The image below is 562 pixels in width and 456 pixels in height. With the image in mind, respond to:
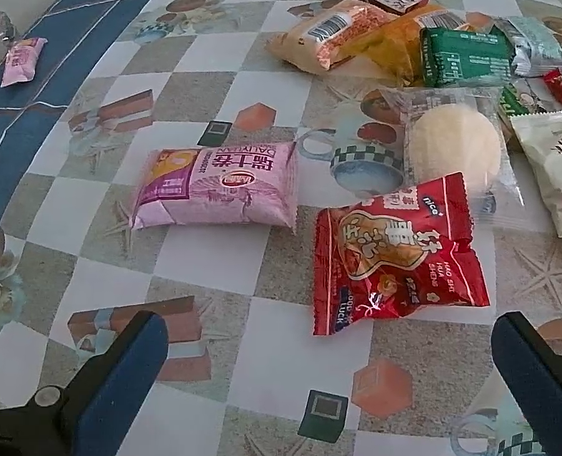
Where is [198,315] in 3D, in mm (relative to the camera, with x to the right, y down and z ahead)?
(-47, 49, 209)

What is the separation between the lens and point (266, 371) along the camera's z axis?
18.8 centimetres

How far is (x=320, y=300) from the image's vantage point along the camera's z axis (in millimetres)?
193

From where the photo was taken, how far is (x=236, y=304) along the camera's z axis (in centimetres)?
20.8

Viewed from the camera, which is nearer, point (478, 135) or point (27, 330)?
point (478, 135)

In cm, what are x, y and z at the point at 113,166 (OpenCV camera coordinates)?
(-13.2, -4.5, 27.7)

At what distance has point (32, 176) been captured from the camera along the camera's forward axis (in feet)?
0.960

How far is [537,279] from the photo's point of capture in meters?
0.182

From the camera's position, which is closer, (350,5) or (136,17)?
(350,5)

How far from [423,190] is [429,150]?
2.9cm

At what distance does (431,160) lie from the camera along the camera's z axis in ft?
0.633

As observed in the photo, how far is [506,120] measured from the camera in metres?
0.213

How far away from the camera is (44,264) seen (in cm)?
24.5

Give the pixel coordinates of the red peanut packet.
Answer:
[393,259]

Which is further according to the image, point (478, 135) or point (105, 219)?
point (105, 219)

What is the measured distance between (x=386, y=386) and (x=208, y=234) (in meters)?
0.135

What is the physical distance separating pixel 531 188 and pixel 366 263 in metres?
0.131

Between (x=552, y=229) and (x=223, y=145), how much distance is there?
0.748 feet
